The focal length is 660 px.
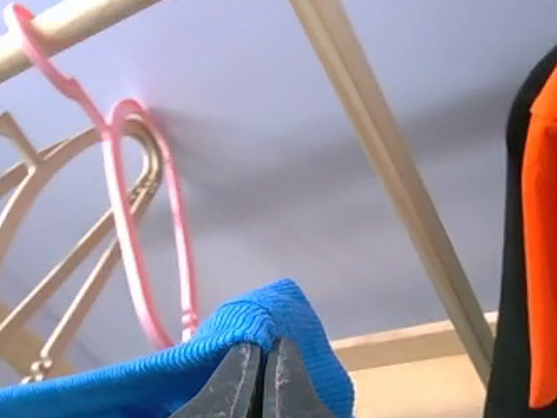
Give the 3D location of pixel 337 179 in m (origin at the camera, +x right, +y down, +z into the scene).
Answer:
(0.067, -0.032, 0.754)

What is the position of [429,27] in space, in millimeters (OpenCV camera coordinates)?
(139, -166, 622)

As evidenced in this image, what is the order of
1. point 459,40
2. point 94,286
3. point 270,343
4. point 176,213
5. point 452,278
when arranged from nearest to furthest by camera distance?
point 270,343, point 452,278, point 459,40, point 94,286, point 176,213

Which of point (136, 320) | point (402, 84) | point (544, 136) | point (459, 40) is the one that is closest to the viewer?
point (544, 136)

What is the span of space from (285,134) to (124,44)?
19.4 cm

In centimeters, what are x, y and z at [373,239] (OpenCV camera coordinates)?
(11.5, 3.8, 79.5)

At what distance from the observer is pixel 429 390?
0.772m

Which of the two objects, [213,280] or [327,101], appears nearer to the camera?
[327,101]

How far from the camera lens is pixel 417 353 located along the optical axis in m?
0.809

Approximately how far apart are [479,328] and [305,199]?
0.272 meters

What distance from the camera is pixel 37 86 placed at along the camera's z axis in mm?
775

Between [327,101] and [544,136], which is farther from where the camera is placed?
[327,101]

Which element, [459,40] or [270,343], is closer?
[270,343]

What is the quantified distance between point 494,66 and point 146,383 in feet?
1.800

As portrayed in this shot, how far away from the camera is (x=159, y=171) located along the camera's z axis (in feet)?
2.535

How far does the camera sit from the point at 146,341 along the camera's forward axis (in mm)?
1047

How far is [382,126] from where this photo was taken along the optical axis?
477mm

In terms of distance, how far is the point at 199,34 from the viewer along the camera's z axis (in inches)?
26.94

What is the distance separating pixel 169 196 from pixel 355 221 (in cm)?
22.9

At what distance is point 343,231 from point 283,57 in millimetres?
229

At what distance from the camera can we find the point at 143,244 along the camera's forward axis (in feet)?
2.966

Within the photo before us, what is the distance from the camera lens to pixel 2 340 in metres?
0.588

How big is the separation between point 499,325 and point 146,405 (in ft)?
1.291
